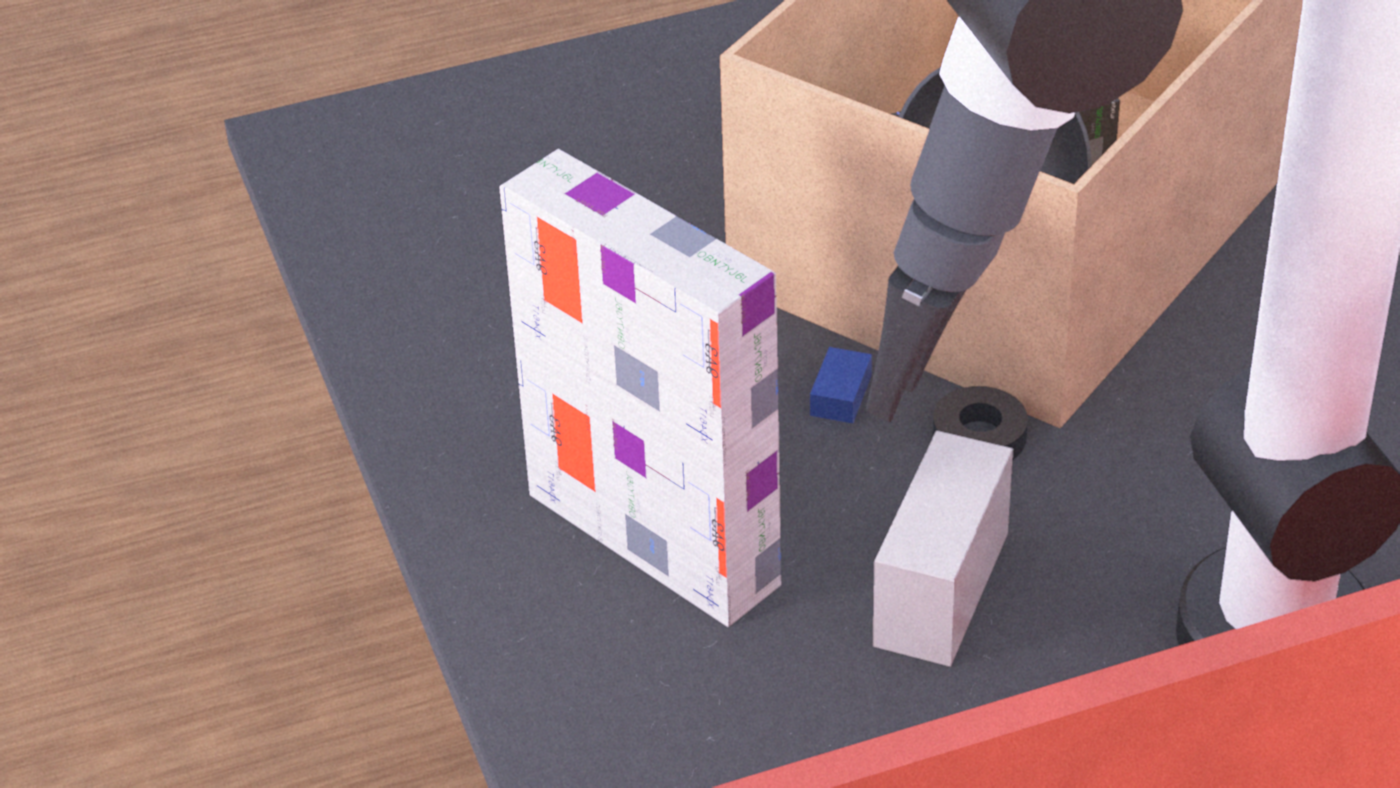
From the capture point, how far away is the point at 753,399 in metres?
1.839

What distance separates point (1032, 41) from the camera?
4.649ft

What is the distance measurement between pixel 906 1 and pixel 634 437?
21.77 inches

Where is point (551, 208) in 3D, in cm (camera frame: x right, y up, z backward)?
(-9.7, 12.1, -184.4)

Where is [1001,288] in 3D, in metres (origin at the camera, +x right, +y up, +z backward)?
(0.218, 0.076, -2.043)

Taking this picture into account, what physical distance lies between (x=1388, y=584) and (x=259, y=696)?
5.808ft

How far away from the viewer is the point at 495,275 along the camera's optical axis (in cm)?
224.3

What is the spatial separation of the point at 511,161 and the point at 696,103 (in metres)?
0.171

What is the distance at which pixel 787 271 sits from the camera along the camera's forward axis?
2.172 meters

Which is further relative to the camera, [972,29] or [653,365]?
[653,365]

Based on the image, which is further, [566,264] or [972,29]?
[566,264]

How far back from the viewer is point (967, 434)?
6.762ft

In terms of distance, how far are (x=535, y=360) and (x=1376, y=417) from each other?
631 mm

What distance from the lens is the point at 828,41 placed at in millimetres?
2197

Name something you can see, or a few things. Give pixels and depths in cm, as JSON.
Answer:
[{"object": "block", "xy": [840, 385], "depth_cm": 210.1}]

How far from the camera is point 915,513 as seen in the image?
6.264 ft

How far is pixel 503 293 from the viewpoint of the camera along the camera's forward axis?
222.6 centimetres

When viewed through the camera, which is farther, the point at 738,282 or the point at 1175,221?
the point at 1175,221
